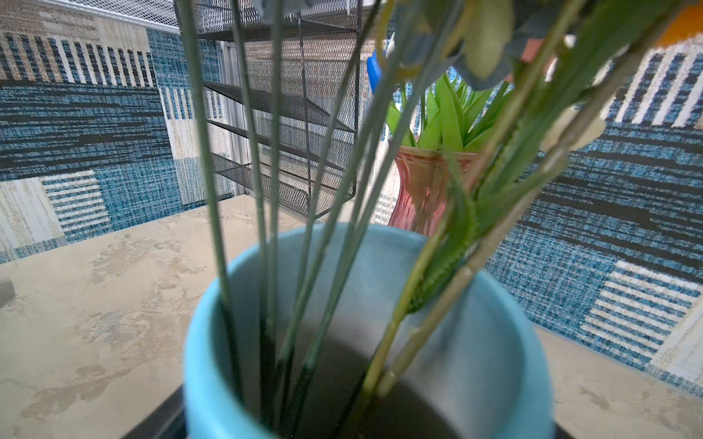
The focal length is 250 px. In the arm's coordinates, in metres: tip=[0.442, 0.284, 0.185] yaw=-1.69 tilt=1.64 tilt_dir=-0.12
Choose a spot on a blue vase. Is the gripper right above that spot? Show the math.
Blue vase: at (477, 374)
Going straight down, the gripper lands: below the image
Gap right in the image: about 0.035 m
Gap up in the image: about -0.021 m, after correcting for the viewing angle (in raw pixels, the point is above the landing spot)
Image right, in the arm's axes = (cos(yaw), sin(yaw)) = (cos(-1.69), sin(-1.69)) = (-0.119, -0.993)
Image up, in the arm's axes = (-sin(yaw), cos(yaw)) = (0.993, -0.119)
Move = gap right * image right + gap up * image up = 0.035 * (-0.119, -0.993) + (-0.021) * (0.993, -0.119) = (-0.025, -0.032) m
Target = tip + move = (0.442, 0.284) + (-0.025, -0.032) = (0.417, 0.252) m
Distance to move = sqrt((-0.025)^2 + (-0.032)^2) = 0.041 m
Lined up (within 0.02 m)? 0.041 >= 0.02, so no
